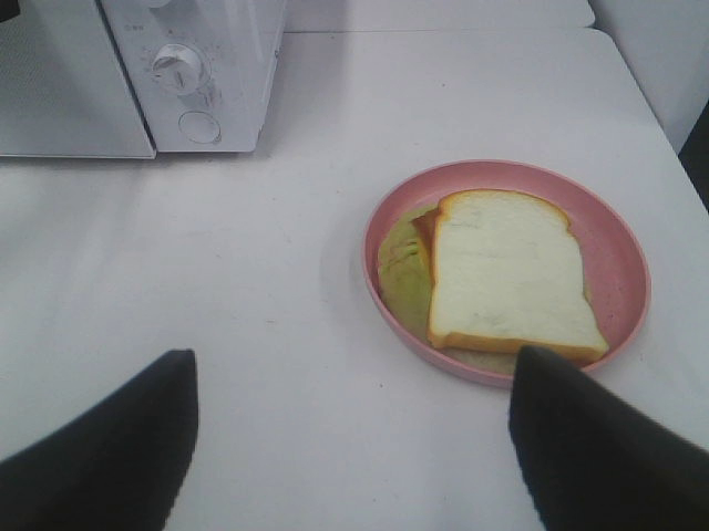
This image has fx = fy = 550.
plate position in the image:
622,237
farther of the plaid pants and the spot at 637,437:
not in this picture
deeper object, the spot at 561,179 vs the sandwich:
the spot at 561,179
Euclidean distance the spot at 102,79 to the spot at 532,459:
18.4 inches
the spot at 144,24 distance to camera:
16.8 inches
